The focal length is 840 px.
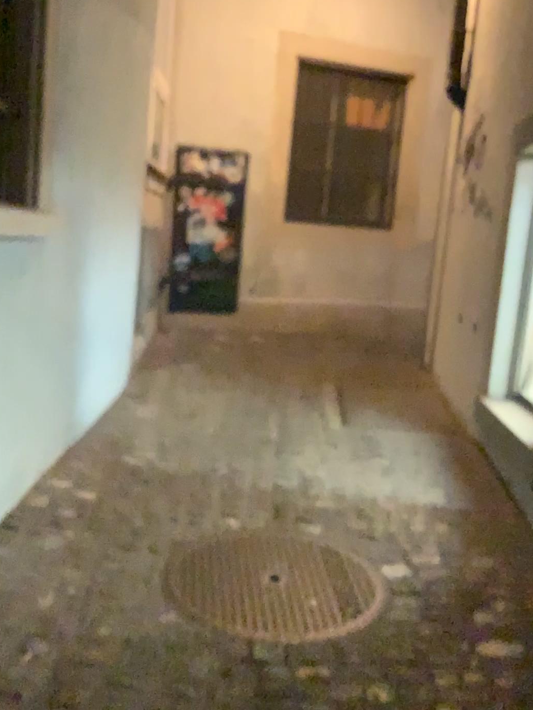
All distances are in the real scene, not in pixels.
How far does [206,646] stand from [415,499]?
4.51 feet

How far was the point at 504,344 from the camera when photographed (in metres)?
3.93

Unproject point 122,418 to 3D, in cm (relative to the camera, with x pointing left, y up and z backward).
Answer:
(71, -31, -408)

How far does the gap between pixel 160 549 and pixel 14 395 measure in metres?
0.75

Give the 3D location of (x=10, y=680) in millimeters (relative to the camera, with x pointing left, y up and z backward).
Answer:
(610, -776, -1983)

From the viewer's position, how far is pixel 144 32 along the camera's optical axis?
14.1ft

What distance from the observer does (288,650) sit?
225cm

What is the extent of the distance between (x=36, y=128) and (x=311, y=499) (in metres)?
1.73

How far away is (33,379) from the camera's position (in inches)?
123

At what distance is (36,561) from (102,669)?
0.61m

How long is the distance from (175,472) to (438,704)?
5.46ft

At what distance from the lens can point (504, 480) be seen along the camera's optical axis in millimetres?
3491

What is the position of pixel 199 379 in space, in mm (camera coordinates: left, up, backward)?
(396, -147, -4918)

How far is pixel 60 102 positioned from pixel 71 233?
0.57 metres

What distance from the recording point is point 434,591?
2.61 meters

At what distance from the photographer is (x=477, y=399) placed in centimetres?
434

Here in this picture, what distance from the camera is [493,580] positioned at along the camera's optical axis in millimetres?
2687

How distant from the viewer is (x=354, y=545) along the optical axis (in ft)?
9.62
